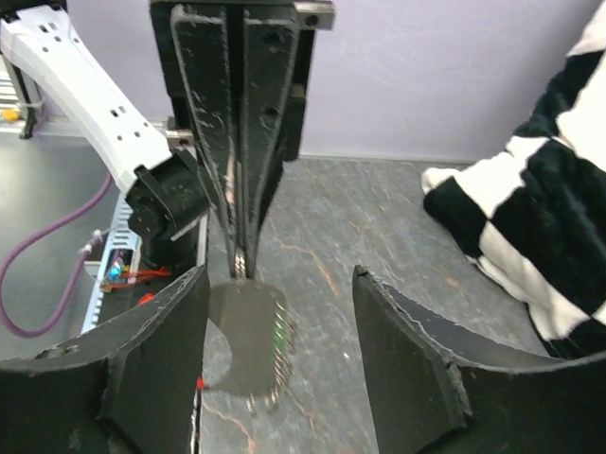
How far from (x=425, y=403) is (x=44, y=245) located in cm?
55.1

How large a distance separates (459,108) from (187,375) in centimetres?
79.2

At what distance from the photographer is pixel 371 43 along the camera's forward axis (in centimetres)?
67.5

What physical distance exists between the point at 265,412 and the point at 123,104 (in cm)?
34.7

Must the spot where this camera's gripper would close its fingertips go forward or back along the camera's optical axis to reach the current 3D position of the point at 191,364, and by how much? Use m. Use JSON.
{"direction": "back", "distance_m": 0.031}

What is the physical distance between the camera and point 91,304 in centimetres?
45.6

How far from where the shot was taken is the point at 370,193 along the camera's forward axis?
0.680 metres

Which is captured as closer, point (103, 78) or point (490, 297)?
point (103, 78)

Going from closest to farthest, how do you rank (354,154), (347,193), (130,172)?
(130,172), (347,193), (354,154)

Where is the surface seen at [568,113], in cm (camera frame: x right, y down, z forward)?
(33.4, -14.3, 52.8)

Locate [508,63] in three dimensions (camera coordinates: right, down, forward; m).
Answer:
(0.359, -0.286, 0.729)

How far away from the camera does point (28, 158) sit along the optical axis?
1.978ft

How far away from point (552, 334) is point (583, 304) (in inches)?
2.57

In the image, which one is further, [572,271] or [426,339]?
[572,271]

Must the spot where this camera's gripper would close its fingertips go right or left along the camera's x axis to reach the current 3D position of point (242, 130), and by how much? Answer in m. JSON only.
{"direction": "left", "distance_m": 0.020}

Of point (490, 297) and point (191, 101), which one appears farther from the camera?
point (490, 297)

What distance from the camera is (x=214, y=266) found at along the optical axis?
52.6 cm

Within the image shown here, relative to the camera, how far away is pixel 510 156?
569 mm

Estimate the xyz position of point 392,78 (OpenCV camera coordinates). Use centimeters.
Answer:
(15.6, -26.1, 72.3)

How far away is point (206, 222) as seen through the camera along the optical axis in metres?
0.570

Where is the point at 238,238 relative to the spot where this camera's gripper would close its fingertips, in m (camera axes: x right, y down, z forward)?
(-0.023, -0.012, 0.047)

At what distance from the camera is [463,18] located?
663 millimetres

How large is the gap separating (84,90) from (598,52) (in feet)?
2.010

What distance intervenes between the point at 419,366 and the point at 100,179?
62.1 cm

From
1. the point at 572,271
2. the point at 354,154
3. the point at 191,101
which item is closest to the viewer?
the point at 191,101

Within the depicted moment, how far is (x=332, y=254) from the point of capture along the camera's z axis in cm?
57.1

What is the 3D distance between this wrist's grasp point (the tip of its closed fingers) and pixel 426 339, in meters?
0.074
